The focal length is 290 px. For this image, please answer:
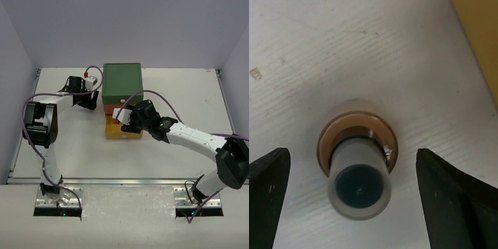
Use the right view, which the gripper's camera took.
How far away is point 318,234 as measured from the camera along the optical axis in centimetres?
18.7

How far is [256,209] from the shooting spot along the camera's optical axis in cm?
10.5

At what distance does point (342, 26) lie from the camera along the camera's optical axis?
16.3 centimetres

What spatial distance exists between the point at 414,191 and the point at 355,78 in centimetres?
8.1

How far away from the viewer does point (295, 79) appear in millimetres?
167

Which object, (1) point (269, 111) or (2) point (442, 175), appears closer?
(2) point (442, 175)

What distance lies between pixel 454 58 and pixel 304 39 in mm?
90

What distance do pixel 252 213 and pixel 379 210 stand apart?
0.047 meters

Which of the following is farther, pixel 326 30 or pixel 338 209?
pixel 326 30

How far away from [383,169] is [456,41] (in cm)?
11.3

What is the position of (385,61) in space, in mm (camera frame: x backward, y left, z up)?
(-169, -7, 37)

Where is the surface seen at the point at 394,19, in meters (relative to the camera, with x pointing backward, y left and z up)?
(-0.164, -0.012, 0.061)

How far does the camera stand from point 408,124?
17.7cm

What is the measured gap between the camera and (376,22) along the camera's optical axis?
0.538 feet

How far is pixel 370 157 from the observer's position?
0.088 m

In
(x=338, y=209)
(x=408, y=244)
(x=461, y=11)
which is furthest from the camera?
(x=408, y=244)

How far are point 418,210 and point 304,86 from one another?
0.108 m

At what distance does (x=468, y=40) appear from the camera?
0.169 meters

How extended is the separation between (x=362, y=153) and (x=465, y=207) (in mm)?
34

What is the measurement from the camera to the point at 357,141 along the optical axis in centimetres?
10.1

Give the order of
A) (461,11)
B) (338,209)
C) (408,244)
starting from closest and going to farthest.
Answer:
(338,209) → (461,11) → (408,244)

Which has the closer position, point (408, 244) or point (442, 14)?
point (442, 14)

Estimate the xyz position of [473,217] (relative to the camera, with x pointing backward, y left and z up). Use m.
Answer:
(-0.075, -0.026, -0.024)
